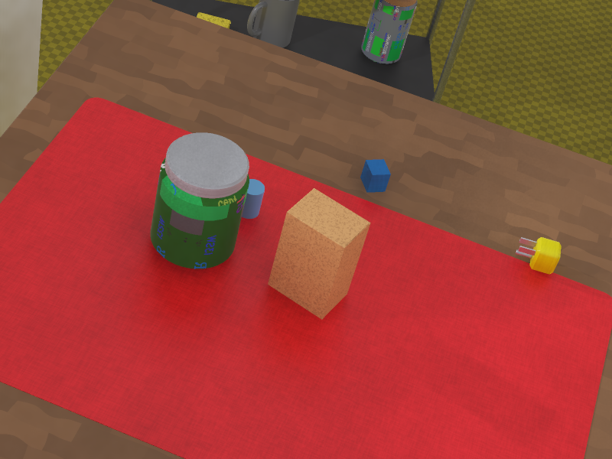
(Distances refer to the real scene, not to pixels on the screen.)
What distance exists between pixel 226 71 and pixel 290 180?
0.589 feet

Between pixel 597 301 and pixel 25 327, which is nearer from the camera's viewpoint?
pixel 25 327

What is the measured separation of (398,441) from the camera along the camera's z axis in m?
1.051

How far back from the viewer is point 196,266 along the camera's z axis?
3.725 feet

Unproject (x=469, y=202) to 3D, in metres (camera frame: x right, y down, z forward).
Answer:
(0.170, -0.028, 1.291)

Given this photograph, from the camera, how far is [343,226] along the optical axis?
1.085m

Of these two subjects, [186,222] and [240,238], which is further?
[240,238]

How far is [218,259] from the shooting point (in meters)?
1.140

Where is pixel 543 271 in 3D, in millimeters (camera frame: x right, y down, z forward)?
(236, 41, 1231)

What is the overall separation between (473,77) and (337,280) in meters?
1.788

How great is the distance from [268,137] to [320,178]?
0.249 ft

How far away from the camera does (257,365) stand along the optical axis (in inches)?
42.50

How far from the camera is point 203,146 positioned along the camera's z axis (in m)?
1.107

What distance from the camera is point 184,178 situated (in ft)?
3.519

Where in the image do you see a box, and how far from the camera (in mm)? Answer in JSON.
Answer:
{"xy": [317, 252], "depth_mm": 1088}

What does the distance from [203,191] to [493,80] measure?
6.059 feet

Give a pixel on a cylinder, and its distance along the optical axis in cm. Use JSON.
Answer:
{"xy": [253, 199], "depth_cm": 118.8}

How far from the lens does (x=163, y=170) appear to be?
1.100 m
